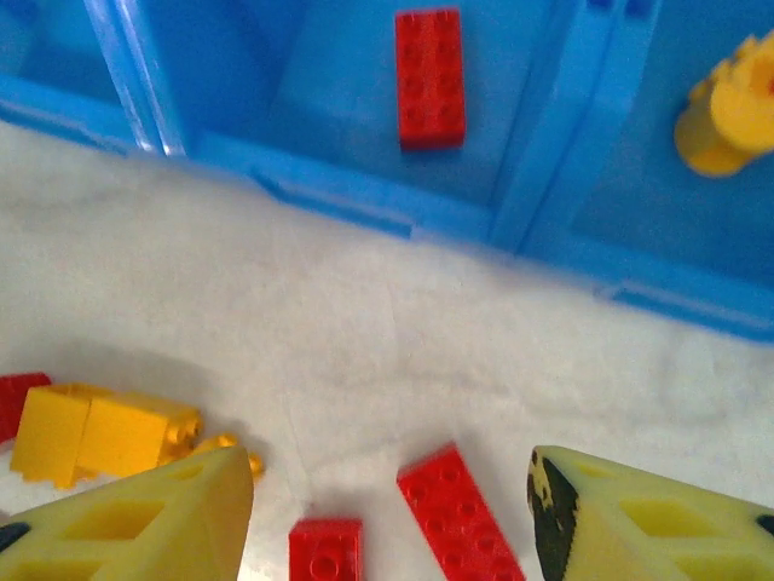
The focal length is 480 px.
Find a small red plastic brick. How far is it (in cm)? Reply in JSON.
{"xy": [461, 529], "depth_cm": 20.8}
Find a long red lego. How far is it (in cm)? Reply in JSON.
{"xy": [327, 545], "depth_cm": 21.3}
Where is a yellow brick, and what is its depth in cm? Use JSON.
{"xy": [136, 432], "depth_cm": 21.6}
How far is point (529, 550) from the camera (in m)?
0.22
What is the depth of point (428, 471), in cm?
21.3
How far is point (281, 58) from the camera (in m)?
0.25
